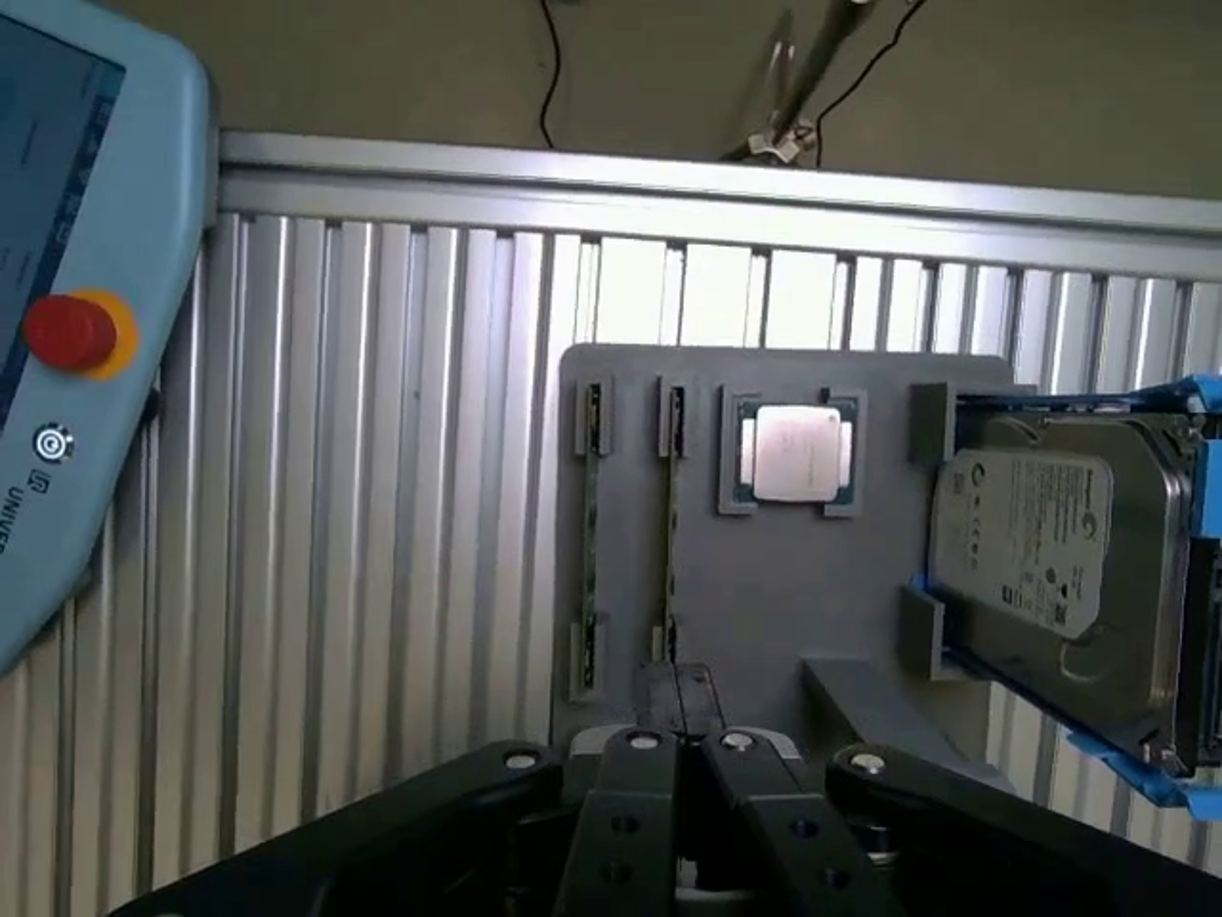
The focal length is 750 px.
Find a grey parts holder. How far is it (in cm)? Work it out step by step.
Pixel: (753, 591)
Opposite edges: (559, 542), (923, 554)
Apparent size = sqrt((923 - 559)^2 + (554 - 542)^2) = 364 px
True size: about 17.0 cm
Depth = focal length * true size / apparent size = 750 * 17.0 / 364 = 35.0 cm
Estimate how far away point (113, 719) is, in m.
0.36
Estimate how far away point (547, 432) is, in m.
0.35
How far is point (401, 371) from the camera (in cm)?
35.0
